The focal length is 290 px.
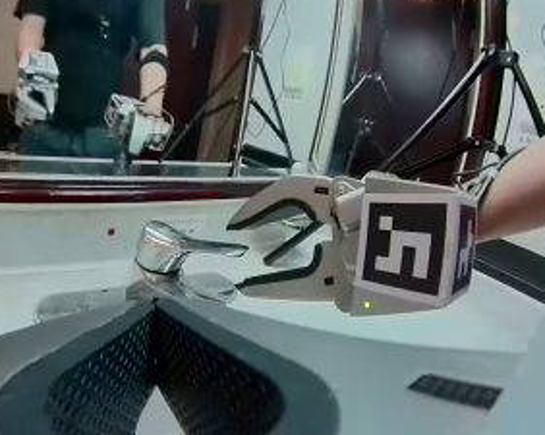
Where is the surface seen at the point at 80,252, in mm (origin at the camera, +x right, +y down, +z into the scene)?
(-251, 59, 341)

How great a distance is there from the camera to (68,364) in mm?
61

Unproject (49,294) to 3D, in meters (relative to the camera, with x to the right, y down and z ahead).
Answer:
(-0.251, 0.107, 0.281)

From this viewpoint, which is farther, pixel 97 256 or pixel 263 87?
pixel 263 87

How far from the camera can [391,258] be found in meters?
0.191

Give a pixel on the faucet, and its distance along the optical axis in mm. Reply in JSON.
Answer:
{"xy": [186, 250], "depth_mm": 303}

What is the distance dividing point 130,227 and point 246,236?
0.232 meters

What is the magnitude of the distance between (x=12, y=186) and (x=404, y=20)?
107.6cm

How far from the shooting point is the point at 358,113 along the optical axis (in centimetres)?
94.7

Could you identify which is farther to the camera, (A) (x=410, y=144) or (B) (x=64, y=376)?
(A) (x=410, y=144)

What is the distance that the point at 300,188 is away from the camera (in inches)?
10.55

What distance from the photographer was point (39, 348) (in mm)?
63

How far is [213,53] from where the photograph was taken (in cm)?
195.4

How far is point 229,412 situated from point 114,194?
32.9 cm

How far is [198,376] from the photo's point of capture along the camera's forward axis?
0.091 m

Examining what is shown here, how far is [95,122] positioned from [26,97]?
43.5 centimetres

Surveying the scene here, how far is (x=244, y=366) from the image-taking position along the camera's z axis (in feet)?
0.255

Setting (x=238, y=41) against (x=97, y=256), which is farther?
(x=238, y=41)
